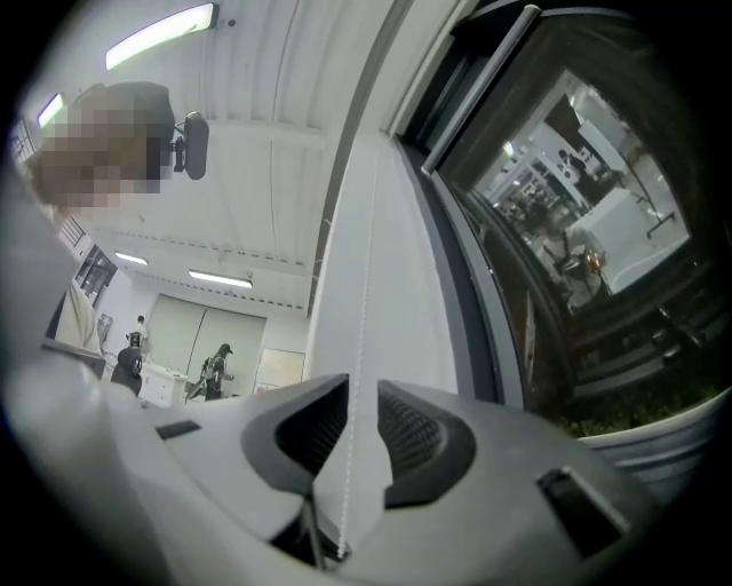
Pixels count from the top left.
Question: what's the real distance point (288,363) to the white wall at (378,230)
Answer: Roughly 3448 mm in a straight line.

Question: i need the depth for point (387,210)
Answer: It's about 374 mm away.

Question: Which is more close to camera, point (272,353) or the white wall at (378,230)?
Answer: Going with the white wall at (378,230).

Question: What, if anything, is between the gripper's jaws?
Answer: A white beaded cord

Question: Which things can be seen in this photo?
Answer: A gripper, a beaded cord, a window with reflections, ceiling lights, a white cabinet, and a few people in a room.

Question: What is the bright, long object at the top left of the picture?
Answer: It is a lit ceiling light.

